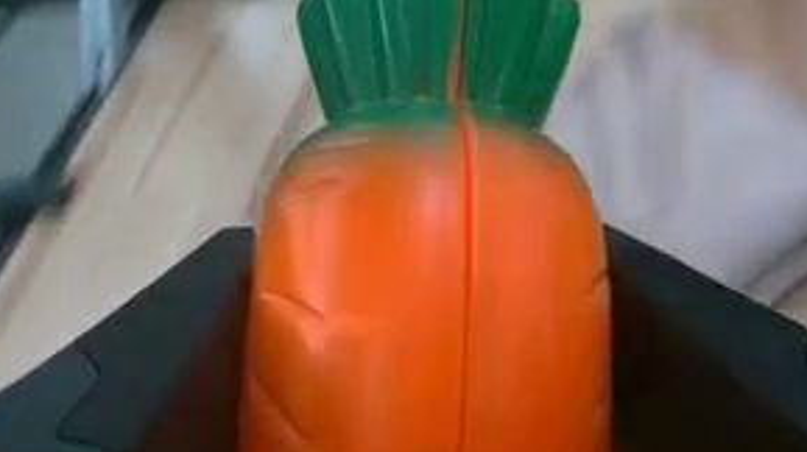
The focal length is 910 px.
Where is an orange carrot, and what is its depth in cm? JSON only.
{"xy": [425, 347], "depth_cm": 7.9}
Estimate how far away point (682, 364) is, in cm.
7.7
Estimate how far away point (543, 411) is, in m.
0.079
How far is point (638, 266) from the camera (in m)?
0.091
